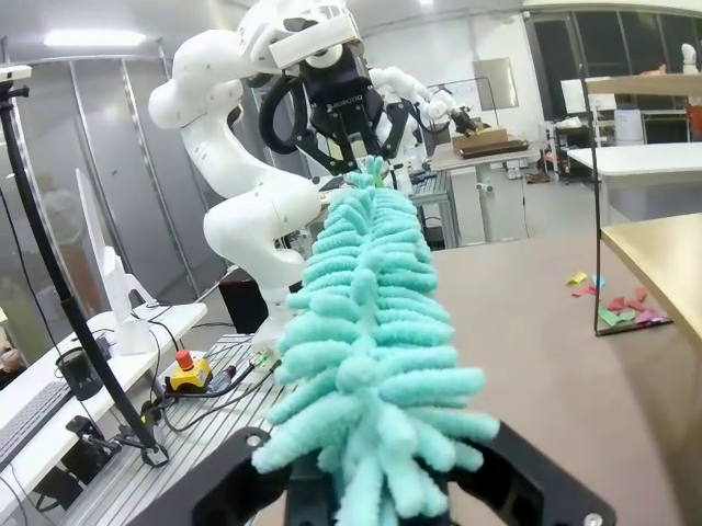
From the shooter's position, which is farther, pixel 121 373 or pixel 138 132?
pixel 138 132

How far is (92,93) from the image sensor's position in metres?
2.626

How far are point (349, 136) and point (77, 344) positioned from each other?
1.142 meters

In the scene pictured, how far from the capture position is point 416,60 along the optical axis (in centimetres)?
481.3

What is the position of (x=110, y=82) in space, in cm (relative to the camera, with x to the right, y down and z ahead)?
(-217.0, -171.3, 278.5)

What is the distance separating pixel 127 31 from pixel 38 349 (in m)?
2.673

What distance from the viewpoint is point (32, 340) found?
6.885ft

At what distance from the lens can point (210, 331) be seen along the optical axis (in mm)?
2995

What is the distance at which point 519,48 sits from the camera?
4.749m

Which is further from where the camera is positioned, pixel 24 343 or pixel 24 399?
pixel 24 343

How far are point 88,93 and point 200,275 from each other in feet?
7.346

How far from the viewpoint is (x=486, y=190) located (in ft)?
6.543

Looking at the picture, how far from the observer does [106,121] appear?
111.52 inches

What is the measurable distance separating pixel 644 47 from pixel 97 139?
7.354 meters

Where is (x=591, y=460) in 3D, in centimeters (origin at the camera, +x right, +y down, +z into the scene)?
(24.1, 18.9, 31.3)

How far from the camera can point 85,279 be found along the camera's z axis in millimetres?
2786

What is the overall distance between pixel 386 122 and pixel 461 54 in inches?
215.17

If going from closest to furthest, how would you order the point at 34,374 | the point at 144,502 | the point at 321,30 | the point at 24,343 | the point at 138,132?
the point at 321,30, the point at 144,502, the point at 34,374, the point at 24,343, the point at 138,132

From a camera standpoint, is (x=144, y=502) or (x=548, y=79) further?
(x=548, y=79)

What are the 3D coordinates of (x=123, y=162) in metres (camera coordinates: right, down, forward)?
(-2.070, -1.002, 3.070)

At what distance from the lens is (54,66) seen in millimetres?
2194

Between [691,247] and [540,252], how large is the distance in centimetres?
46.9

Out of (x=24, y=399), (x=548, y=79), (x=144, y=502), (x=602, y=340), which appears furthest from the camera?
(x=548, y=79)
